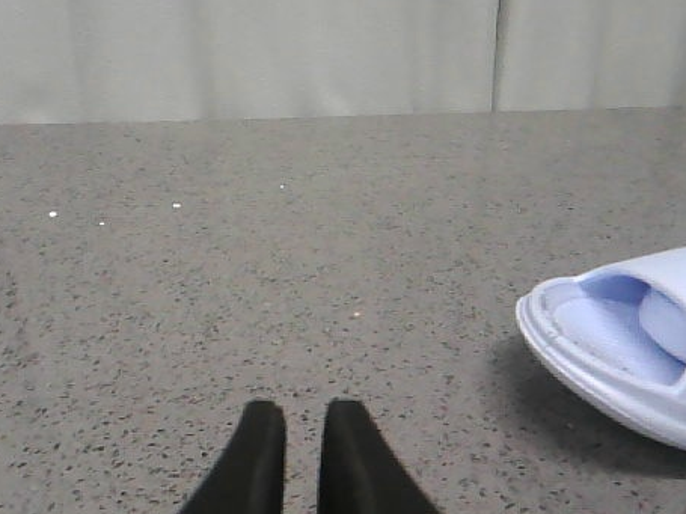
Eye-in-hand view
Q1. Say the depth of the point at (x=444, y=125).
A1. 0.607 m

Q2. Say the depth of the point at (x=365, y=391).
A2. 0.292 m

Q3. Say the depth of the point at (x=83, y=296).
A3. 0.349 m

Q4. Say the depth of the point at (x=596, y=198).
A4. 0.475 m

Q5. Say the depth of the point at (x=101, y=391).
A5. 0.286 m

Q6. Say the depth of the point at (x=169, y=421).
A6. 0.271 m

